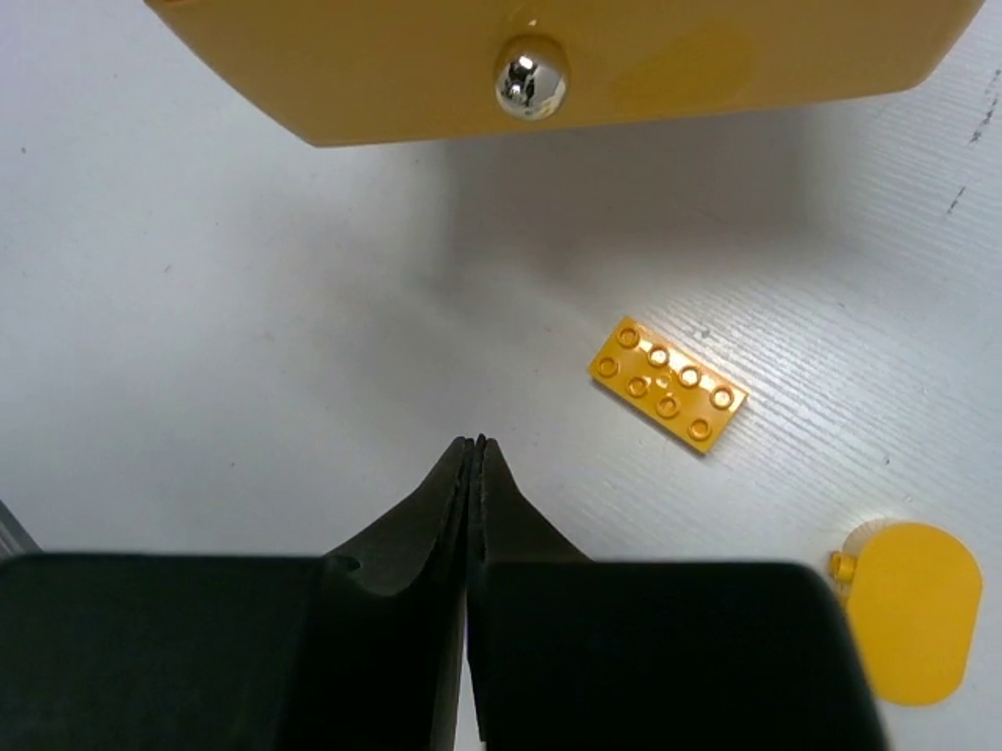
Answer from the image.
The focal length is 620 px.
Q1. Looking at the metal knob, how wide is it?
A) 31 millimeters
B) 48 millimeters
C) 74 millimeters
D) 21 millimeters
A1. D)

Q2. Jaw opening for the yellow lego at x=683, y=395?
A) 31 millimeters
B) 62 millimeters
A2. A)

Q3. How far is the metal knob from where the picture was taken?
A) 88 millimeters
B) 335 millimeters
C) 172 millimeters
D) 45 millimeters
A3. C)

Q4. The yellow lego at x=683, y=395 to the metal knob at x=529, y=85, how far?
A) 144 millimeters
B) 33 millimeters
C) 69 millimeters
A4. A)

Q5. Next: overall length of the yellow lego at x=683, y=395.
A) 62 millimeters
B) 97 millimeters
A5. A)

